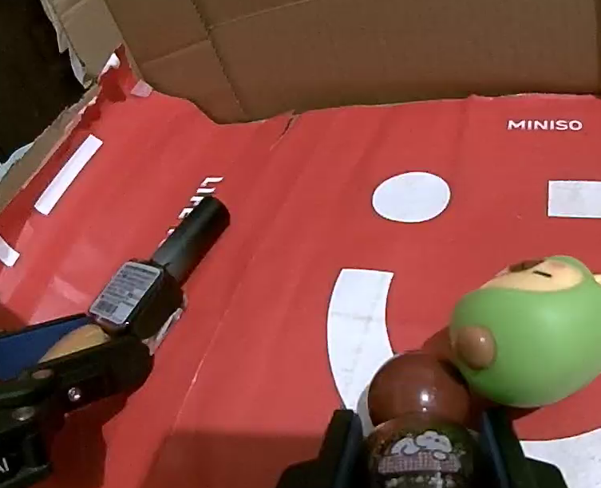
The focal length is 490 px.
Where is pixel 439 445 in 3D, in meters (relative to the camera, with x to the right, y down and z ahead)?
(0.027, 0.041, 0.091)

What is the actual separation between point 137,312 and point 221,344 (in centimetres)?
3.6

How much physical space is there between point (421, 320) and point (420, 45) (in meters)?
0.15

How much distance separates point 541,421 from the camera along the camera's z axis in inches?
4.45

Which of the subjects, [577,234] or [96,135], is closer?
[577,234]

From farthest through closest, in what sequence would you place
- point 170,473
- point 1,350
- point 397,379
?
1. point 1,350
2. point 170,473
3. point 397,379

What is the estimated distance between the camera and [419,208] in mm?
190

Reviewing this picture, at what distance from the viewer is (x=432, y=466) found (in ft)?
0.28

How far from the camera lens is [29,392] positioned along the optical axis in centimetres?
12.2

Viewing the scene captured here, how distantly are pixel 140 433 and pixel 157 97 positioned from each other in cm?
22.4

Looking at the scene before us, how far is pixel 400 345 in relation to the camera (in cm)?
14.8

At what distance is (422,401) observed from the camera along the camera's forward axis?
0.347 ft

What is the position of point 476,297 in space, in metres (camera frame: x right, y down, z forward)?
(0.041, 0.012, 0.108)

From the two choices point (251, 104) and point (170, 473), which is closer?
point (170, 473)

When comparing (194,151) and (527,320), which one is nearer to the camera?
(527,320)

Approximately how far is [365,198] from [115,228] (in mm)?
141

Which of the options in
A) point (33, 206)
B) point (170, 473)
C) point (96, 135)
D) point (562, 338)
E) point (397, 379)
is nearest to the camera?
point (562, 338)

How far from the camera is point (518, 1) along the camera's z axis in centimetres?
18.7

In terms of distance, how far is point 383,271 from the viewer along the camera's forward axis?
172mm

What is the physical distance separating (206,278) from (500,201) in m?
0.12

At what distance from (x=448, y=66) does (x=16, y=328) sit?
253 millimetres

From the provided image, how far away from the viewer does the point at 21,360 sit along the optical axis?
0.579 feet

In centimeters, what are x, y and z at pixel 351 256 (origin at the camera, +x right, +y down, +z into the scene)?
(1.9, 0.5, 18.4)
